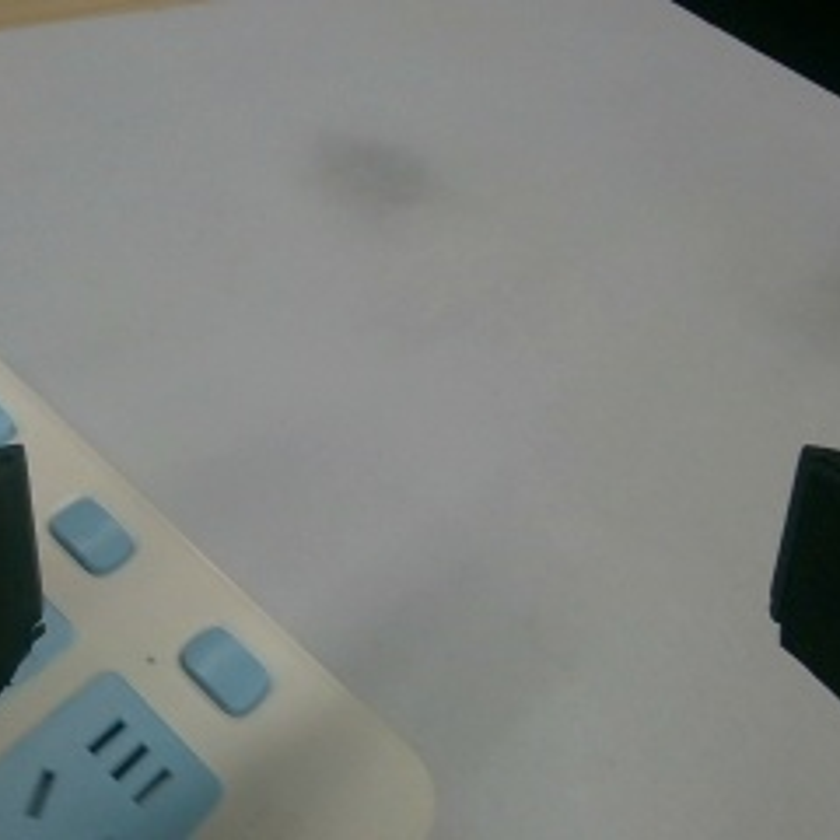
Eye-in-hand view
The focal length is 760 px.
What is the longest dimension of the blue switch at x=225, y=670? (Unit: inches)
0.7 in

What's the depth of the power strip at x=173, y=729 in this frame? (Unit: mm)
150 mm

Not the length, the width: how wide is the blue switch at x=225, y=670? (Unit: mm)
12 mm

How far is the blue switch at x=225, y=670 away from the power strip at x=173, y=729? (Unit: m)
0.016 m

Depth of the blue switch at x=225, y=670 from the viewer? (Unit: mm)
159 mm

